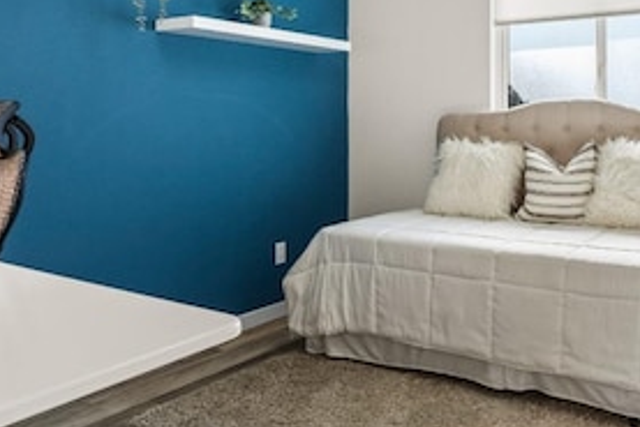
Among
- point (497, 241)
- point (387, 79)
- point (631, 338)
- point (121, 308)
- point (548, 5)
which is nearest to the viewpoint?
point (121, 308)

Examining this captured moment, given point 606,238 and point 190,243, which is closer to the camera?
point 606,238

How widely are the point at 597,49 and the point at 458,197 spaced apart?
107 centimetres

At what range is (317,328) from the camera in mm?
3169

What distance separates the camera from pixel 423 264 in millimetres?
2821

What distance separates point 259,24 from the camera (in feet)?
11.2

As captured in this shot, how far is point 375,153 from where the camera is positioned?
13.9ft

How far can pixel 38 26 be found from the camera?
2.84 meters

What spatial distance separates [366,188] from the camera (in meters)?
4.31

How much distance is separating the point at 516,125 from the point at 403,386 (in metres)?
1.50

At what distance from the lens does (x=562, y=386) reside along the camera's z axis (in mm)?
2590

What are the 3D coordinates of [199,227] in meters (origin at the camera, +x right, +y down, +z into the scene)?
(-0.57, 0.05, 3.53)

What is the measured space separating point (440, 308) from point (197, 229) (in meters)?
1.34

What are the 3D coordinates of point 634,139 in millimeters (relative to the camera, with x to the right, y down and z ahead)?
(1518, -349, 3085)

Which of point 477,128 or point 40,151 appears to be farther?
point 477,128

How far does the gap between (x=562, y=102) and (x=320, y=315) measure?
163 centimetres

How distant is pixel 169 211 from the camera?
3.38 metres

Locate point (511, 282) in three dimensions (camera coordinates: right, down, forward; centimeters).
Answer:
(74, 26, 258)

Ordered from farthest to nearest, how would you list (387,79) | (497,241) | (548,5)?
1. (387,79)
2. (548,5)
3. (497,241)

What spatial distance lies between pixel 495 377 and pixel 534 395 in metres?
0.17

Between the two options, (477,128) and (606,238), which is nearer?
(606,238)

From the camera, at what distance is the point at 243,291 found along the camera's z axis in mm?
3781

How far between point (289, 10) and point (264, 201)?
3.51 ft
